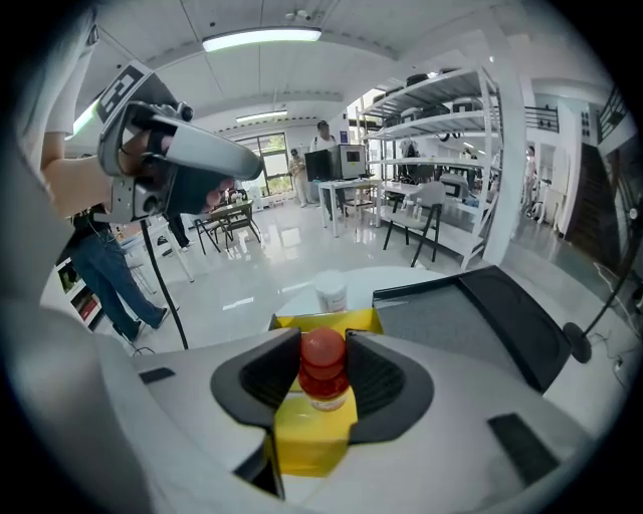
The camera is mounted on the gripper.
- What's the depth of the small bottle at pixel (325, 369) in this frame?
- ~0.08m.
- Work out which of pixel (252, 185) and pixel (427, 127) is closer to the camera.
- Pixel (427, 127).
- Work out whether pixel (213, 238) or pixel (210, 286) is the more distant one.
- Pixel (213, 238).
- Between pixel (336, 255) and pixel (320, 218), which is at greater depth?
- Pixel (320, 218).
- I'd like the distance from the camera to pixel (188, 311).
- ~1.22m.
- Measure the straight-line distance from the small bottle at pixel (325, 369) to pixel (210, 286).
- ~2.03m.
